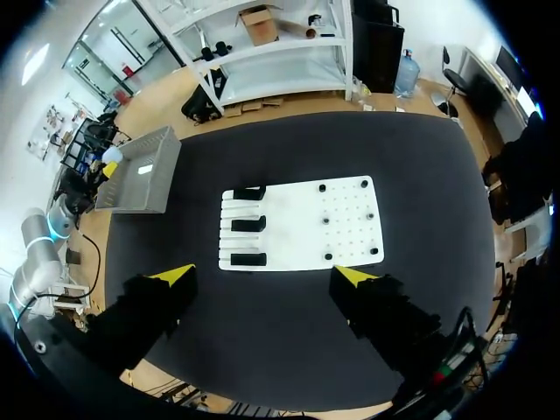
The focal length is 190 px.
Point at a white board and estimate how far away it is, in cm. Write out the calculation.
Location: (296, 240)
Edges: (293, 183), (302, 270)
Span in the image = sqrt((302 - 293)**2 + (270 - 183)**2) = 87 px
Real span ~ 15.6 cm
Depth = focal length * real span / span in the image = 190 * 15.6 / 87 = 34.1 cm
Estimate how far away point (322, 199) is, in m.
0.321
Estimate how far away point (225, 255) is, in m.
0.333
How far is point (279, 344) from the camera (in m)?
0.259
